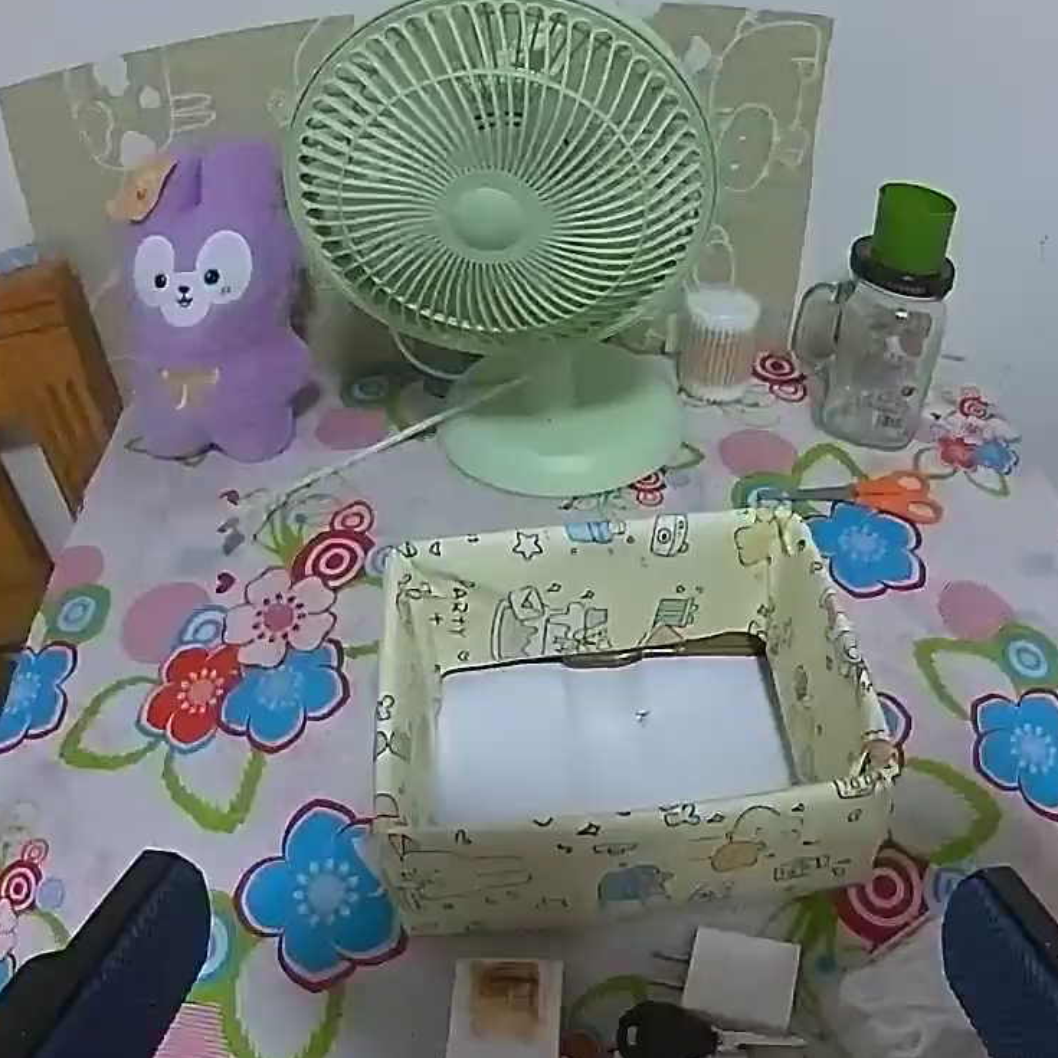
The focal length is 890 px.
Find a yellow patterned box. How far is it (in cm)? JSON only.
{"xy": [605, 585], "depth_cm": 42.3}
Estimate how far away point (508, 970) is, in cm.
33.6
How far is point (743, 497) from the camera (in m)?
0.572
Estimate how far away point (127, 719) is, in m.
0.451
